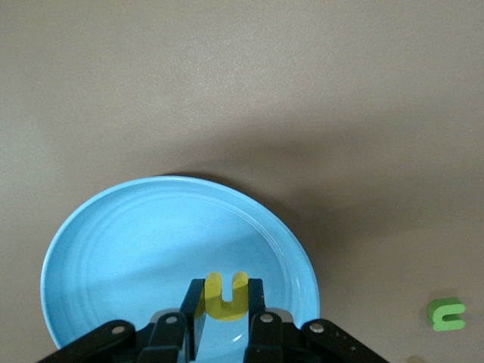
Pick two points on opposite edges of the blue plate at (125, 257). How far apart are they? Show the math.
Physical size ~ 17.5 cm
Opposite edges: (43, 267), (300, 244)
Size in pixels = sqrt((300 - 43)**2 + (267 - 244)**2) = 258 px
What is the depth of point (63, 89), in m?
0.196
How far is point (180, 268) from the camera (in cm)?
22.2
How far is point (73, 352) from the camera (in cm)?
9.7
